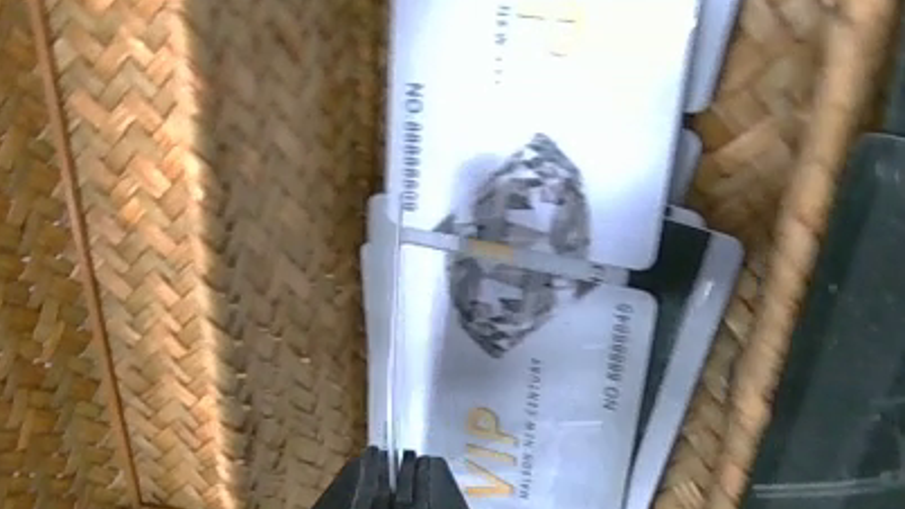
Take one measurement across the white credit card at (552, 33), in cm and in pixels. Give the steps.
True size ~ 5.4 cm
Edges: (391, 28), (690, 38)
Size in the image = sqrt((690 - 391)**2 + (38 - 28)**2) = 299 px
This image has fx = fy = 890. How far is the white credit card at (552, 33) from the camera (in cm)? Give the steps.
Depth = focal length * true size / size in the image = 890 * 5.4 / 299 = 16.1 cm
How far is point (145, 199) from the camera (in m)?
0.220
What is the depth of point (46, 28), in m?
0.202
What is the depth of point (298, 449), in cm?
18.8
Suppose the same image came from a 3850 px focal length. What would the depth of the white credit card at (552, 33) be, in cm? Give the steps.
Depth = focal length * true size / size in the image = 3850 * 5.4 / 299 = 69.5 cm
